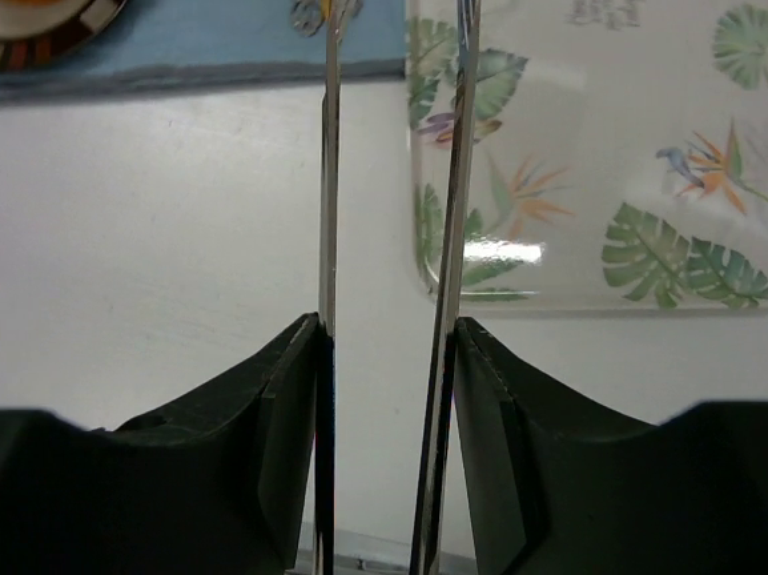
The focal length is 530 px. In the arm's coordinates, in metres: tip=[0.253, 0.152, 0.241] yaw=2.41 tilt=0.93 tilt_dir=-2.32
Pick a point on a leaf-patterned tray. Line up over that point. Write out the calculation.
Leaf-patterned tray: at (630, 136)
Going straight down, the gripper lands at: (384, 306)
Offset right in the image ~ 0.191 m
Offset up in the image ~ 0.129 m
Image right, in the arm's axes = (cos(yaw), sin(yaw)) = (cos(2.41), sin(2.41)) = (-0.744, 0.668)
Image up, in the arm's axes = (-sin(yaw), cos(yaw)) = (-0.668, -0.744)
Move = offset right * image right + offset up * image up = 0.191 * (-0.744, 0.668) + 0.129 * (-0.668, -0.744) = (-0.228, 0.032) m
Target = tip + move = (0.253, 0.152) + (-0.228, 0.032) = (0.025, 0.184) m
Distance to move = sqrt((-0.228)**2 + 0.032**2) = 0.230 m
Lined up to begin with (within 0.02 m)? 0.230 >= 0.02, so no
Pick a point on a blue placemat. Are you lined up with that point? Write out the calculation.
Blue placemat: at (164, 49)
Going straight down, the gripper lands at: (384, 306)
Offset right in the image ~ -0.164 m
Offset up in the image ~ 0.194 m
Image right, in the arm's axes = (cos(yaw), sin(yaw)) = (cos(2.41), sin(2.41)) = (-0.744, 0.668)
Image up, in the arm's axes = (-sin(yaw), cos(yaw)) = (-0.668, -0.744)
Move = offset right * image right + offset up * image up = -0.164 * (-0.744, 0.668) + 0.194 * (-0.668, -0.744) = (-0.008, -0.254) m
Target = tip + move = (0.253, 0.152) + (-0.008, -0.254) = (0.245, -0.102) m
Distance to move = sqrt((-0.008)**2 + (-0.254)**2) = 0.254 m
Lined up (within 0.02 m)? 0.254 >= 0.02, so no
